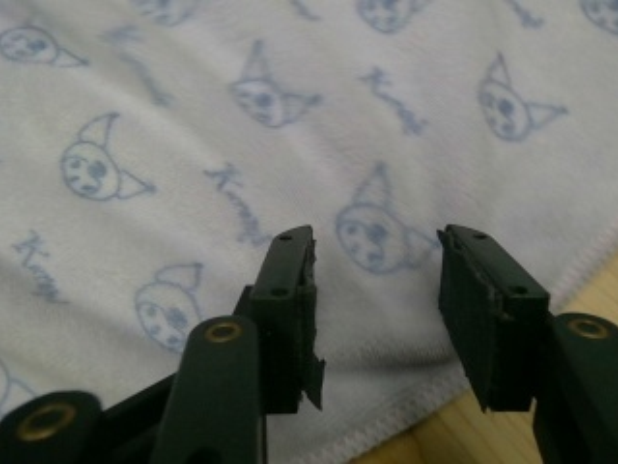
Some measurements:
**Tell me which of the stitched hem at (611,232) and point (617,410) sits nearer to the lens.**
point (617,410)

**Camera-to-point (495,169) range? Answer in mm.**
123 mm

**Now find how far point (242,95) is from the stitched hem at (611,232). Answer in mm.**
126 mm

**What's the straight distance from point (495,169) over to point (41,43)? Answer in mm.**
169 mm

